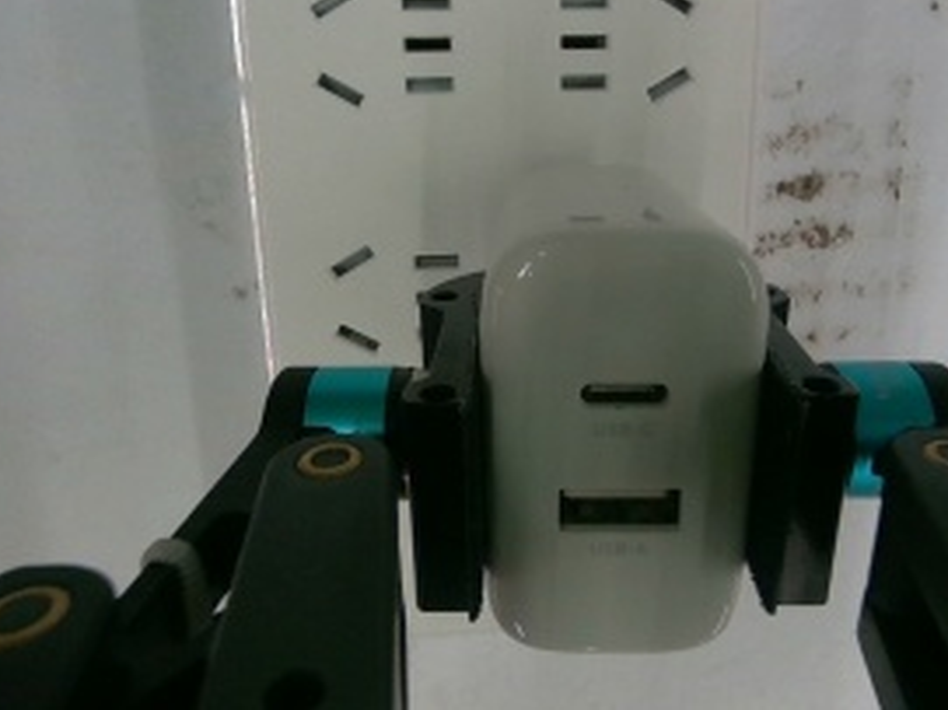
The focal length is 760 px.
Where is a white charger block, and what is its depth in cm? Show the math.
Location: (624, 299)
Opposite edges: (491, 407), (753, 407)
Apparent size = 753 - 491 = 262 px
Real size ~ 2.9 cm
Distance = focal length * real size / apparent size = 760 * 2.9 / 262 = 8.4 cm
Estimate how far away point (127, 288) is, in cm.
15.6
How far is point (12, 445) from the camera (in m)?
0.162
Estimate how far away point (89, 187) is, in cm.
15.0
